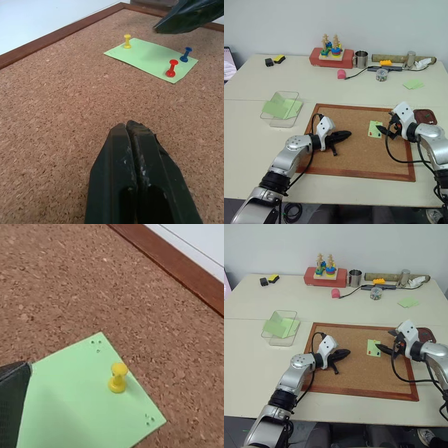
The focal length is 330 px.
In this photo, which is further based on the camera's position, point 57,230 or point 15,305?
point 57,230

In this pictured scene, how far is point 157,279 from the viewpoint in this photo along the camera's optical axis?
0.180m

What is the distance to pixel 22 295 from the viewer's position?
165mm

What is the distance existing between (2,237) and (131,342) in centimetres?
10.2

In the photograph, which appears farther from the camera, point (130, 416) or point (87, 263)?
point (87, 263)

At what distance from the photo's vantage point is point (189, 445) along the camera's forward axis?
0.126 metres

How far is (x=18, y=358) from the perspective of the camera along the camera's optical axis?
5.62 inches

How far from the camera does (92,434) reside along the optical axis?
12.5 cm

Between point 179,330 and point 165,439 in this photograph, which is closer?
point 165,439

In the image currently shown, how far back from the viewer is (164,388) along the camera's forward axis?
0.459 feet

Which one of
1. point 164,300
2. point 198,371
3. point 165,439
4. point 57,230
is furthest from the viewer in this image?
point 57,230

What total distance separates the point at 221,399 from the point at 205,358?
0.021 meters

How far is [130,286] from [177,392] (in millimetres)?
64

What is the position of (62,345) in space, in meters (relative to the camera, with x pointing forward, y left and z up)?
(0.149, 0.022, -0.004)

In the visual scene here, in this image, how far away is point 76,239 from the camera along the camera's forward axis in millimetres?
195

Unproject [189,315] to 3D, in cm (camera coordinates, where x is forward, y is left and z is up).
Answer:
(16.6, -3.9, 1.1)

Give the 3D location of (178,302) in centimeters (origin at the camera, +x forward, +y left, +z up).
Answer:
(17.0, -3.5, 1.7)

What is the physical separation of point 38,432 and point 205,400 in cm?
6.9

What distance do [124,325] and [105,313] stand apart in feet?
0.038

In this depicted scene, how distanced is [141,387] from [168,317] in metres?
0.042

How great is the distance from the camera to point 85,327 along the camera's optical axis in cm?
15.6

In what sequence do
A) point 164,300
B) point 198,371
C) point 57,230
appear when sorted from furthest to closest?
1. point 57,230
2. point 164,300
3. point 198,371

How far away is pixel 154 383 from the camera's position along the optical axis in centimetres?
14.1
